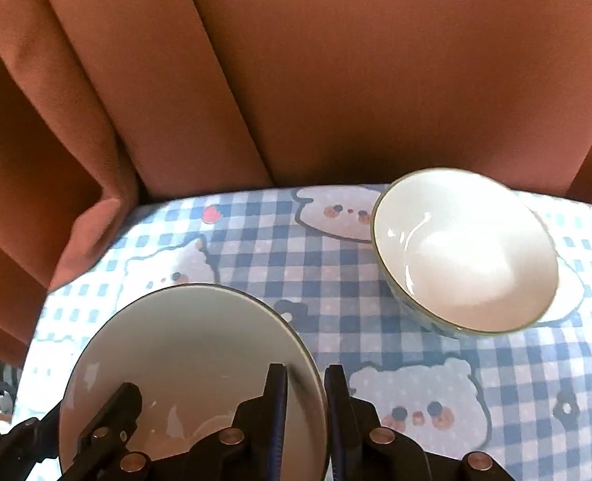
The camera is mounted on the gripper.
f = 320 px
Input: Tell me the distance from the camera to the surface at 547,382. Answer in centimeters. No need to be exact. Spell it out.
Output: Sixteen centimetres.
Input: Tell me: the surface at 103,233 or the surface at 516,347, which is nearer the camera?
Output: The surface at 516,347.
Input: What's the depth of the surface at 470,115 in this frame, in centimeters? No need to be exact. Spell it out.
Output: Twenty-two centimetres.
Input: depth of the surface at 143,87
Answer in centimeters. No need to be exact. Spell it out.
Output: Twenty centimetres.
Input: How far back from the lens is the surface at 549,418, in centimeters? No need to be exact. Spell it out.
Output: Fifteen centimetres.
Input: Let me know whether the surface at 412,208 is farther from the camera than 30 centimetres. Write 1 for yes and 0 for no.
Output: 0
